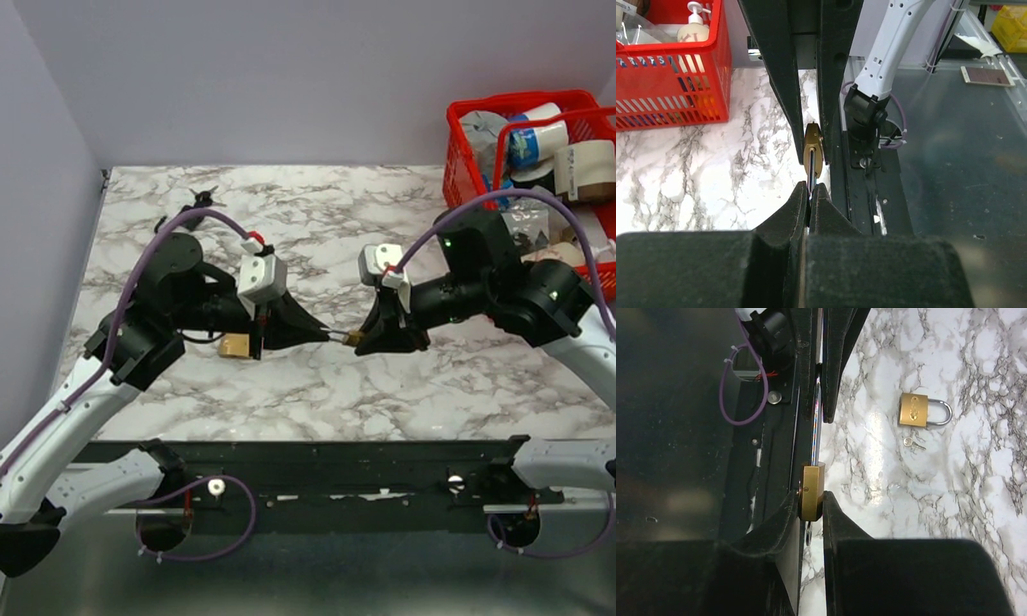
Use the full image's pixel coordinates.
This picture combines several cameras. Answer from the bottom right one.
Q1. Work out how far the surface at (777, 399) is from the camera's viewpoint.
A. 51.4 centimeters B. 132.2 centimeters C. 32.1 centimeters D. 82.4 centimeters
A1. A. 51.4 centimeters

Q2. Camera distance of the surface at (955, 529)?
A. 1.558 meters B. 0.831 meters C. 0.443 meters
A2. C. 0.443 meters

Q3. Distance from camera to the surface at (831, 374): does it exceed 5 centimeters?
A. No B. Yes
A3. B. Yes

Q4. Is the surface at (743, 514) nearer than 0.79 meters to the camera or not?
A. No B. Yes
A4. B. Yes

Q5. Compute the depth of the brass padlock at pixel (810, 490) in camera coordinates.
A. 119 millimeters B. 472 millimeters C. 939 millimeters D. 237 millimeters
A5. A. 119 millimeters

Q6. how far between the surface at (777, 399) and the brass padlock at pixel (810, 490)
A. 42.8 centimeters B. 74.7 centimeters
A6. A. 42.8 centimeters

